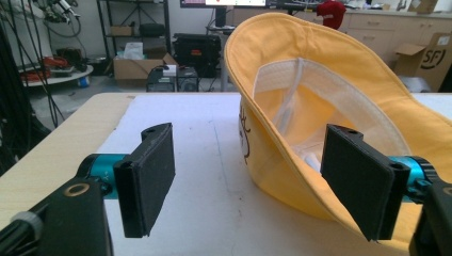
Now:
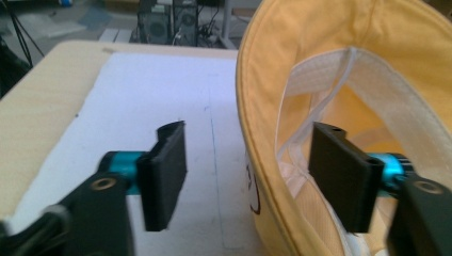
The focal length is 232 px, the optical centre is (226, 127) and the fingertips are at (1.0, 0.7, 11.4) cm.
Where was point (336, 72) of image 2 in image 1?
[293, 74]
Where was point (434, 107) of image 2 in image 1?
[363, 91]
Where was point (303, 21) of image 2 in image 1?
[262, 39]
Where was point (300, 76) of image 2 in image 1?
[267, 74]
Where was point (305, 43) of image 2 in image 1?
[266, 52]
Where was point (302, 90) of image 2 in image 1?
[272, 85]
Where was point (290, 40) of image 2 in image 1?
[255, 47]
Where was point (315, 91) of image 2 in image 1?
[282, 87]
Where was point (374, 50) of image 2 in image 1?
[315, 59]
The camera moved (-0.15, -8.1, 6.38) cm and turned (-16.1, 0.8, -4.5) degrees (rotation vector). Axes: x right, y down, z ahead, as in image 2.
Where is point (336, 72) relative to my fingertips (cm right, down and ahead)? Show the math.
In image 1: (293, 74)
Lens distortion: small
With the camera's turn undone = (293, 74) rotated by (16.1, -0.8, 4.5) degrees = (304, 5)
Shift in y = 5 − 72 = -67 px
Pixels from centre = 5 − 127 = -122 px
Depth = (focal length × move down − pixels from centre × move ahead) ÷ shift = (232 × (-8.1) − (-122) × 6.38) ÷ (-67) = (-1879.2 − (-778.36)) ÷ (-67) = -1100.84 ÷ (-67) = 16.4 cm
Right of the camera = (x − centre x) × depth ÷ focal length = (336 − 226) × 16.4 ÷ 232 = 7.8 cm
Down from the camera = (y − centre y) × depth ÷ focal length = (72 − 127) × 16.4 ÷ 232 = -3.9 cm
Offset = (right, down, depth) − fingertips = (7.8, -3.9, 16.4) − (1.0, 0.7, 11.4) = (6.8, -4.6, 5.0) cm
Would closing now pinch that exact spot? no
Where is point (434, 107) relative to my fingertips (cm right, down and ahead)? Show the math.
In image 1: (363, 91)
Lens distortion: small
With the camera's turn undone = (363, 91) rotated by (16.1, -0.8, 4.5) degrees = (375, 32)
Shift in y = 32 − 107 = -75 px
Pixels from centre = 32 − 127 = -95 px
Depth = (focal length × move down − pixels from centre × move ahead) ÷ shift = (232 × (-8.1) − (-95) × 6.38) ÷ (-75) = (-1879.2 − (-606.1)) ÷ (-75) = -1273.1 ÷ (-75) = 17.0 cm
Right of the camera ≈ 15.4 cm
Down from the camera ≈ -1.5 cm
Offset = (right, down, depth) − fingertips = (15.4, -1.5, 17.0) − (1.0, 0.7, 11.4) = (14.4, -2.2, 5.6) cm
Would closing now pinch that exact spot? no
